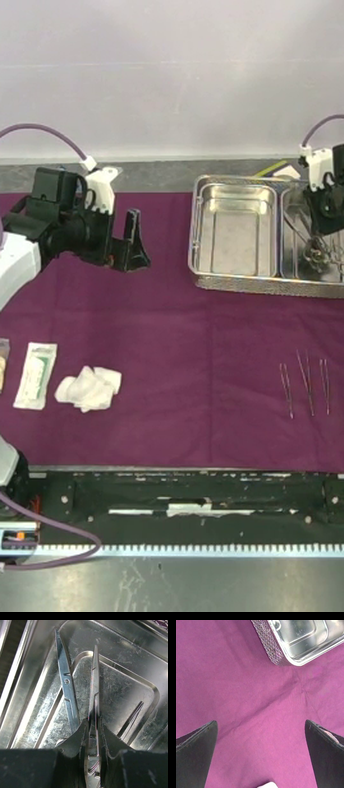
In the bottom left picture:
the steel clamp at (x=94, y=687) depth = 15.0 cm.
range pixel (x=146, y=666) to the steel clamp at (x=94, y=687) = 5.6 cm.
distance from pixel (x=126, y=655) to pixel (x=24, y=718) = 12.4 cm.
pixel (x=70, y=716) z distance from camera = 16.1 cm.
